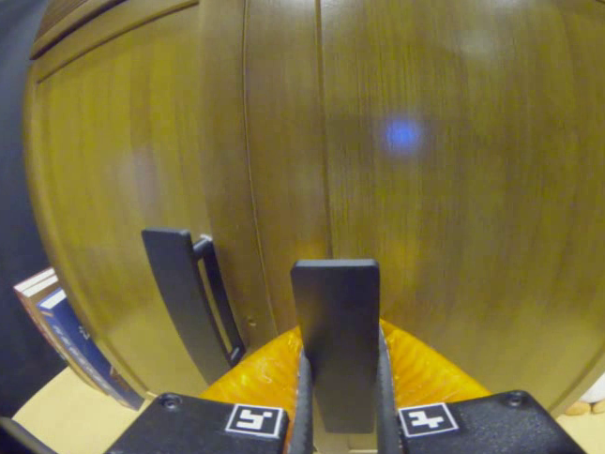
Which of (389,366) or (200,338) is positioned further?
(200,338)

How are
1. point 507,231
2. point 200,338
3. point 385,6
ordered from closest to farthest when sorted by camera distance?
point 385,6, point 507,231, point 200,338

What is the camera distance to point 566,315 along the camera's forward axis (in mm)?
118

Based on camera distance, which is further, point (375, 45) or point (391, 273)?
point (391, 273)

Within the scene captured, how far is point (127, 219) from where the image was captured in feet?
0.568

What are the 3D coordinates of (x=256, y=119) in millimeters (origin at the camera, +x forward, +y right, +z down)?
(124, -22, -53)

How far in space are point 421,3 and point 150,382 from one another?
0.437 metres

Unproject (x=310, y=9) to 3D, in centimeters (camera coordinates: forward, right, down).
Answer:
(9.8, -0.1, -10.8)

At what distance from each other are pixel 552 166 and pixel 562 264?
6.0cm

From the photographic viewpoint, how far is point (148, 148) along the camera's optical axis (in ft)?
0.487

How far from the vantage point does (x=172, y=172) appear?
14.9cm

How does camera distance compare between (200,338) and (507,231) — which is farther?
(200,338)

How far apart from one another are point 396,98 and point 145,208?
15.4 centimetres

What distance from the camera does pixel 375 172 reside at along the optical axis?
4.70 inches

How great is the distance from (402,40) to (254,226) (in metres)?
0.117

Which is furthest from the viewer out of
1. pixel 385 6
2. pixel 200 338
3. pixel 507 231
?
pixel 200 338

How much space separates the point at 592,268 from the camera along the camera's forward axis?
104 mm

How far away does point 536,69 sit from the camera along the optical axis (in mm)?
80

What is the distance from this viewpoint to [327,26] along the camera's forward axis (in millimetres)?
100

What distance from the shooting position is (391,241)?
0.130m

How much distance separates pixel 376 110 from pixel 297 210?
6.1cm

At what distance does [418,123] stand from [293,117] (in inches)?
2.08

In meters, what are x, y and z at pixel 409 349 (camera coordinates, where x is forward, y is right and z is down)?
(0.111, 0.043, 0.060)
